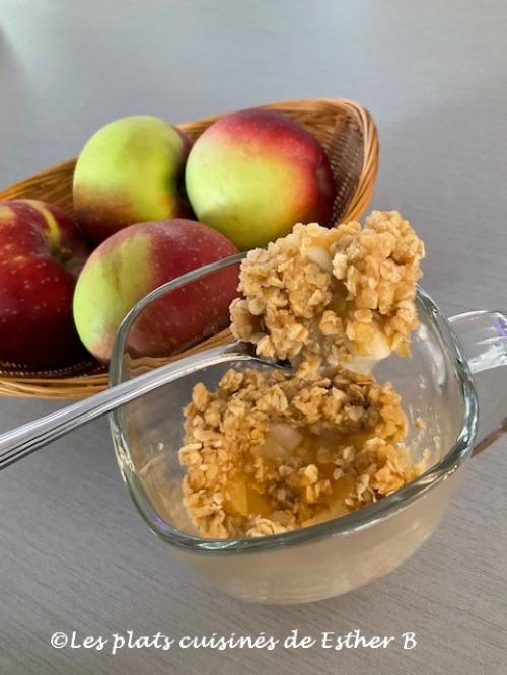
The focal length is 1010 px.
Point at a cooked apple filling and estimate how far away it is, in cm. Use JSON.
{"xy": [289, 450], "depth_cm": 34.8}
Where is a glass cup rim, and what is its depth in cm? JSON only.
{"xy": [313, 530], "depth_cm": 28.2}
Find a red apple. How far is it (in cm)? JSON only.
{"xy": [147, 273], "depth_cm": 40.0}
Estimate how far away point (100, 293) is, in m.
0.402
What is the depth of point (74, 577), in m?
0.373
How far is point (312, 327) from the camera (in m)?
0.325
